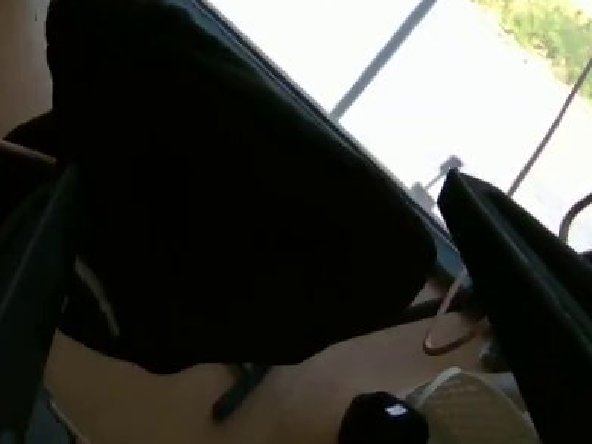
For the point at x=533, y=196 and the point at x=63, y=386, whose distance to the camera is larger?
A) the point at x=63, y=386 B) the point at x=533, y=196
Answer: B)
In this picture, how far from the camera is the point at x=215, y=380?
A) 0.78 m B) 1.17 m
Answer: B)
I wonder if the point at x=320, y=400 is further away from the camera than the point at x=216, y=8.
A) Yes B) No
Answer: B)
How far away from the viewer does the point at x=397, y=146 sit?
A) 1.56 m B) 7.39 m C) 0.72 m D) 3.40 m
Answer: A)
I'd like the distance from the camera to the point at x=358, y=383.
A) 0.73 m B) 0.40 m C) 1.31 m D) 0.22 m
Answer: C)
